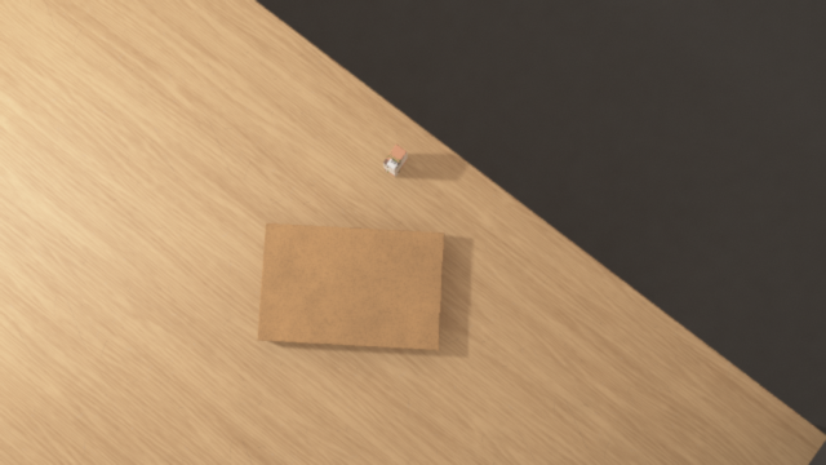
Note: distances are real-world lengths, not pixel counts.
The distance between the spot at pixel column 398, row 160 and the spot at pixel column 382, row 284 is 14.8 cm.
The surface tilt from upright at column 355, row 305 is 90°.
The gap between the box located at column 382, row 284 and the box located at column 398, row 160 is 6.7 cm.
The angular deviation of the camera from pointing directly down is 6°.
